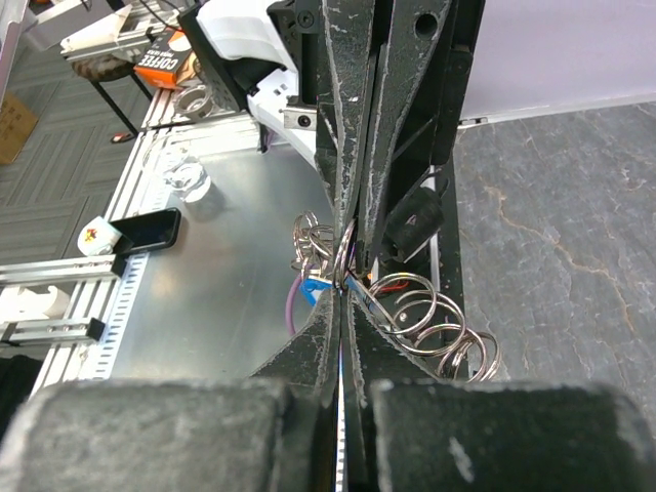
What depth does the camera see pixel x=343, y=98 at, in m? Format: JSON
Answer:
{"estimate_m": 0.143}
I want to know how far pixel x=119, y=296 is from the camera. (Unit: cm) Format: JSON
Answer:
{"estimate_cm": 71.2}
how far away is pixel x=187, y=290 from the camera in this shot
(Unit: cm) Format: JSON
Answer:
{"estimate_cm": 68.0}
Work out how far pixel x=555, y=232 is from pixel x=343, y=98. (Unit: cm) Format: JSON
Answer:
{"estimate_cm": 51.2}
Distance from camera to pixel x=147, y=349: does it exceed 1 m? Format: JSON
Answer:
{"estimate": false}
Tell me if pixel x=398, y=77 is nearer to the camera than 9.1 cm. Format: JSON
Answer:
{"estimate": false}
